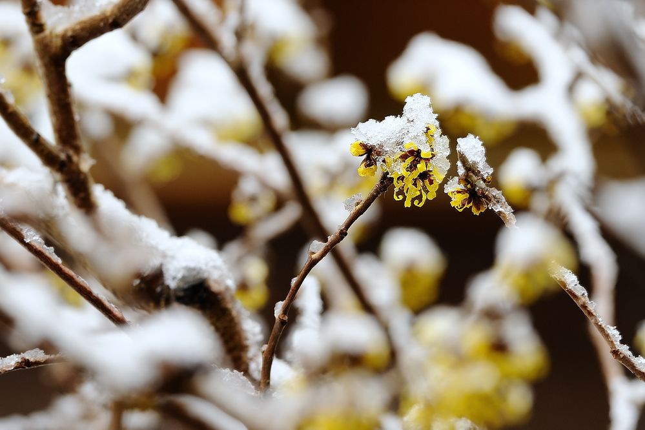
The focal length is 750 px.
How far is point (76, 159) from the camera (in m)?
0.279
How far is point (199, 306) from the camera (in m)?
0.274
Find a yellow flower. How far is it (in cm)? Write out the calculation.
Position in the image: (415, 174)
Endpoints: (409, 206), (429, 126)
Size in the image = √((429 − 409)² + (206 − 126)²) = 82 px
Actual size ≈ 2.3 cm
Depth = focal length × actual size / size in the image = 750 × 2.3 / 82 = 21.0 cm
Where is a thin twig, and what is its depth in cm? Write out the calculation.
Position in the image: (308, 268)
Endpoints: (259, 382), (383, 173)
Size in the image = √((383 − 259)² + (382 − 173)²) = 243 px
Actual size ≈ 6.8 cm
Depth = focal length × actual size / size in the image = 750 × 6.8 / 243 = 21.0 cm
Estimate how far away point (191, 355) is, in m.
0.258
